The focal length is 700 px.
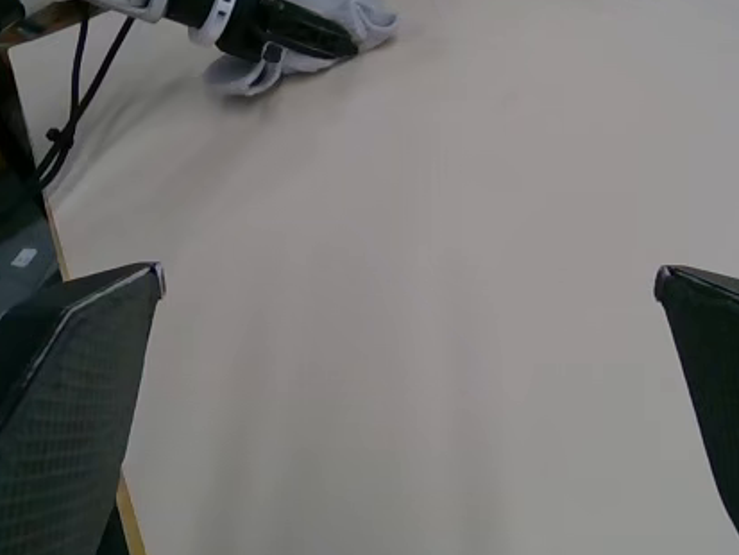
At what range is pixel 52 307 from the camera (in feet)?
0.253

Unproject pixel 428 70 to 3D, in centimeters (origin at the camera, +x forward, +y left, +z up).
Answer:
(46.2, -4.0, 13.9)

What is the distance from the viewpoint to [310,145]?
0.434 meters

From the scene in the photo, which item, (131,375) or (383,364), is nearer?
(131,375)

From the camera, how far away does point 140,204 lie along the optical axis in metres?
0.435

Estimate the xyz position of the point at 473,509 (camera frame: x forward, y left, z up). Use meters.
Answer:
(0.243, -0.035, -0.078)

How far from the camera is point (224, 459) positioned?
28.3 centimetres

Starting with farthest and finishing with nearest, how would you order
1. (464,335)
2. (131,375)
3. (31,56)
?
(31,56) → (464,335) → (131,375)

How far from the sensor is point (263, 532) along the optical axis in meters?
0.257

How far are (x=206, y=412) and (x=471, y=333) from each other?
11.6cm

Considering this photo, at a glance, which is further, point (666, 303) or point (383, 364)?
point (383, 364)

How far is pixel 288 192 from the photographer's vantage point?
0.404 m

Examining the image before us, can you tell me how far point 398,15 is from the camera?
53.0 centimetres

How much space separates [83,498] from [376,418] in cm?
20.6

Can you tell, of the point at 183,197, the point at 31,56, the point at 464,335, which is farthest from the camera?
the point at 31,56

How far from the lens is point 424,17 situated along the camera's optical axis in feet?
1.698

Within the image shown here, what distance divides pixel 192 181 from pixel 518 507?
0.291 m

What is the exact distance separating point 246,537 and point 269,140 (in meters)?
0.266

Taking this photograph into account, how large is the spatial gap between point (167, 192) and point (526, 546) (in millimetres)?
307

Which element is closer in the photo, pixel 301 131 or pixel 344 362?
pixel 344 362

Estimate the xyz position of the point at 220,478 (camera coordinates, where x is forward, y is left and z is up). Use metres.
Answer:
(0.277, 0.057, -0.077)

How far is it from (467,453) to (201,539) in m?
0.101

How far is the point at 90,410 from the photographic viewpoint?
0.079m
